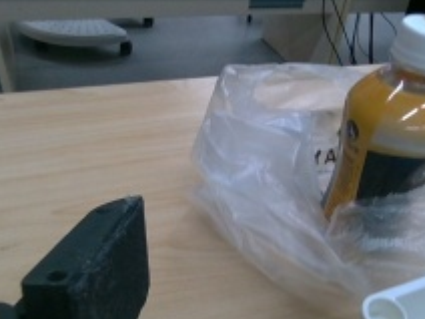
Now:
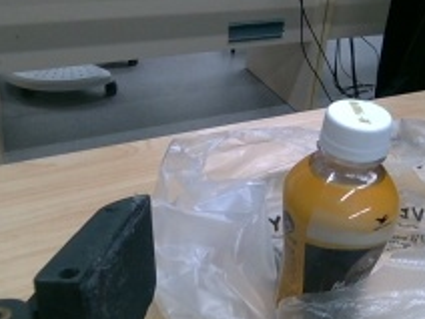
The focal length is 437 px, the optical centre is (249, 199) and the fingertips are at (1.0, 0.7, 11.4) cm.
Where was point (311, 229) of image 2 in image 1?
[376, 136]
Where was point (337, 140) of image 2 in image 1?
[411, 48]
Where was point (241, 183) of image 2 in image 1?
[288, 114]
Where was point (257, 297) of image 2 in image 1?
[311, 207]
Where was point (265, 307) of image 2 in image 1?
[318, 216]
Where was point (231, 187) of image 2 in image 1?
[279, 116]
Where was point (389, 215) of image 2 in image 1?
out of view
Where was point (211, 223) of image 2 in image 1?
[270, 136]
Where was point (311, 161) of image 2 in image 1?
[378, 74]
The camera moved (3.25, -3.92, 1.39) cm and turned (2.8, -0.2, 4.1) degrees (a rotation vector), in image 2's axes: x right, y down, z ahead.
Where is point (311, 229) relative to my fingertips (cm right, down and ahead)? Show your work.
In image 1: (376, 136)
Lens distortion: small
With the camera's turn undone = (376, 136) rotated by (-2.8, 0.2, -4.1) degrees = (373, 149)
Parallax in y = 149 - 229 = -80 px
Pixels from centre = 149 - 199 = -50 px
Depth = (focal length × move down - pixels from centre × move ahead) / parallax = (437 × (-3.92) - (-50) × 1.39) / (-80) = (-1713.04 - (-69.5)) / (-80) = -1643.54 / (-80) = 20.5 cm
Right of the camera = (x - centre x) × depth / focal length = (311 - 249) × 20.5 / 437 = 2.9 cm
Down from the camera = (y - centre y) × depth / focal length = (229 - 199) × 20.5 / 437 = 1.4 cm
Offset = (right, down, depth) - fingertips = (2.9, 1.4, 20.5) - (1.0, 0.7, 11.4) = (1.9, 0.7, 9.1) cm
Is that point where the fingertips would close? no
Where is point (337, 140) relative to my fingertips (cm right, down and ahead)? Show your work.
In image 1: (411, 48)
Lens distortion: small
With the camera's turn undone = (411, 48) rotated by (-2.8, 0.2, -4.1) degrees = (400, 60)
Parallax in y = 60 - 140 = -80 px
Pixels from centre = 60 - 199 = -139 px
Depth = (focal length × move down - pixels from centre × move ahead) / parallax = (437 × (-3.92) - (-139) × 1.39) / (-80) = (-1713.04 - (-193.21)) / (-80) = -1519.83 / (-80) = 19.0 cm
Right of the camera = (x - centre x) × depth / focal length = (337 - 249) × 19.0 / 437 = 3.8 cm
Down from the camera = (y - centre y) × depth / focal length = (140 - 199) × 19.0 / 437 = -2.6 cm
Offset = (right, down, depth) - fingertips = (3.8, -2.6, 19.0) - (1.0, 0.7, 11.4) = (2.8, -3.3, 7.6) cm
Is that point where the fingertips would close? no
